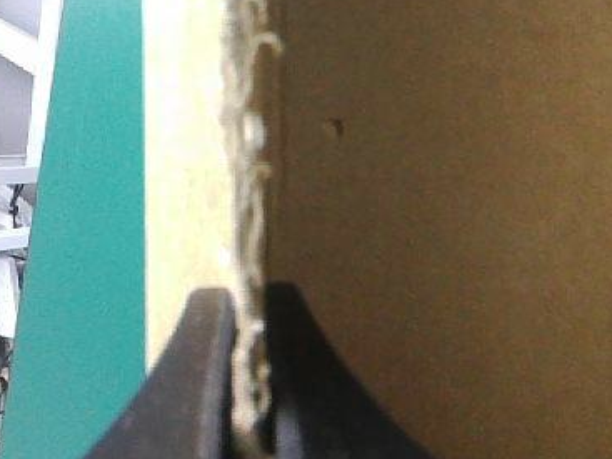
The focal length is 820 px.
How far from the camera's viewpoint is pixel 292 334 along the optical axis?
3.98 inches

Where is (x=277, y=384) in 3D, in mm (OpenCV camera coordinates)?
(-3, 16, 91)

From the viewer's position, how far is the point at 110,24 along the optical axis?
504 millimetres

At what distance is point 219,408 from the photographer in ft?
0.285

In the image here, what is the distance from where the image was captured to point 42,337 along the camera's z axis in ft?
2.088

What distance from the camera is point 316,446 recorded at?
0.079 m

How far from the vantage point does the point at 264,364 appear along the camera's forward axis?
95 mm

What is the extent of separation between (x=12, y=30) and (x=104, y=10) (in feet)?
7.637

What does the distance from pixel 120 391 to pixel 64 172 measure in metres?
0.157

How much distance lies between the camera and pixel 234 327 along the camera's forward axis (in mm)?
103

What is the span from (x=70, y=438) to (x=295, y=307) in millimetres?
548

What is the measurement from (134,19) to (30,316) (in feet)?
0.926

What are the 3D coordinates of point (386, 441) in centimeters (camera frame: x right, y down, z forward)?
(0.7, 1.9, 8.0)

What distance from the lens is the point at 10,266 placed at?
2.530m

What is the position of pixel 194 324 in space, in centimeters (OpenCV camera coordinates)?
(-1.4, 1.2, 10.3)

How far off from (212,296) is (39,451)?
608 millimetres

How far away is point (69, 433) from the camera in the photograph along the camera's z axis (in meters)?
0.613
